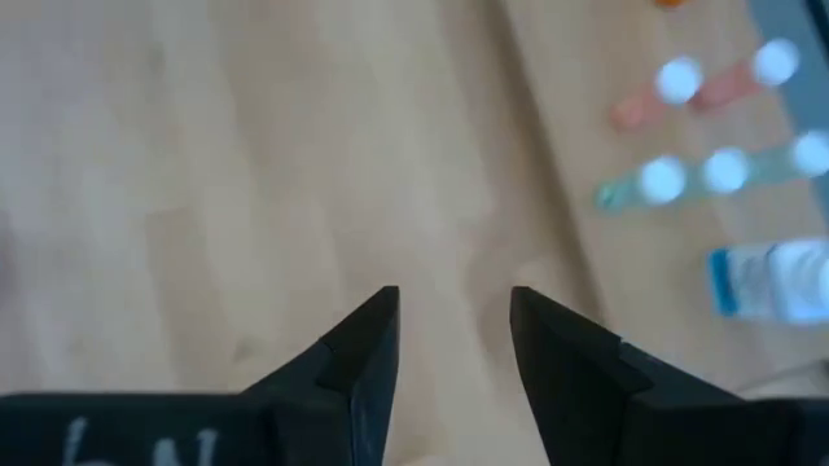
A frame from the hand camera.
**my fingertips and the white cap located at 775,65: how far apart? (Unit: cm) Digits only.**
30.4

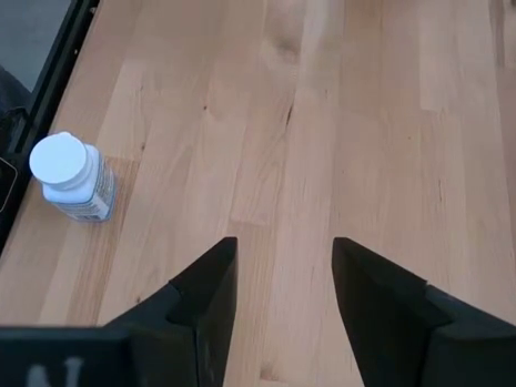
**my fingertips and the white cap: how far apart? (Unit: cm) Digits only.**
21.9

